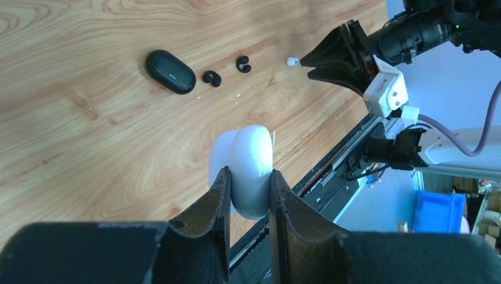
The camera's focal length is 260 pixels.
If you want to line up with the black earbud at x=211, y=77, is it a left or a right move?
With respect to the fingers, the black earbud at x=211, y=77 is located on the left.

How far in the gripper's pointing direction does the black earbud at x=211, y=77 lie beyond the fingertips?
Along the gripper's pointing direction, the black earbud at x=211, y=77 lies ahead of the fingertips by 0.229 metres.

